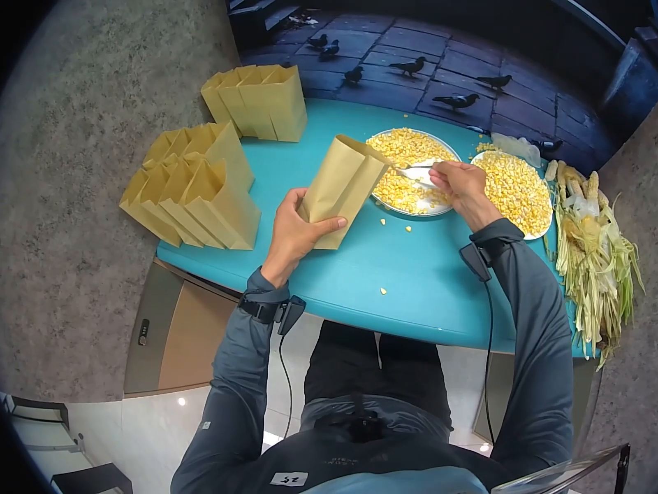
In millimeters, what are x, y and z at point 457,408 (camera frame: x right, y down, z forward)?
(607, 800, 936)

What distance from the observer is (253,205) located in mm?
501

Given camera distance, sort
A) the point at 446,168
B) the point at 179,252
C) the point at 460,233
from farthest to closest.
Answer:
the point at 179,252, the point at 460,233, the point at 446,168

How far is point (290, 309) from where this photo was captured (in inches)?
15.73

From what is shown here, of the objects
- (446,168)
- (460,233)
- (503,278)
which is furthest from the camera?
(460,233)

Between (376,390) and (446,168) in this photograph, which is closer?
(446,168)

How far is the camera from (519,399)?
0.221 metres

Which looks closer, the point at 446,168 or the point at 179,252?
the point at 446,168

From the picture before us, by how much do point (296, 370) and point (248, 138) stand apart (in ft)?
3.217

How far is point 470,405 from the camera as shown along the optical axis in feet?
2.977

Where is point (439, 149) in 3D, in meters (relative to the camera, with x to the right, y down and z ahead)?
(0.262, -0.238, 0.537)

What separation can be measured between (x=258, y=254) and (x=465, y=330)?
427mm

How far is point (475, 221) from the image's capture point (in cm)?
36.8

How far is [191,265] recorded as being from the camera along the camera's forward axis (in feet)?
1.731

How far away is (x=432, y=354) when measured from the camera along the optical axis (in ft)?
1.984

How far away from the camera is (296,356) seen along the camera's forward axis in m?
1.072

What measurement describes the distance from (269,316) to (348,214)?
0.212 m

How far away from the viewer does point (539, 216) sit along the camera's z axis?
1.378 feet

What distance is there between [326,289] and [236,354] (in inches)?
7.85

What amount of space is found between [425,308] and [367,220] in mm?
205

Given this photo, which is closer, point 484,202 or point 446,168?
point 484,202

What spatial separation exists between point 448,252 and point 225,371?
0.464 meters

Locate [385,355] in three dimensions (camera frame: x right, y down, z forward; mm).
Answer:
(152, 305, 651)
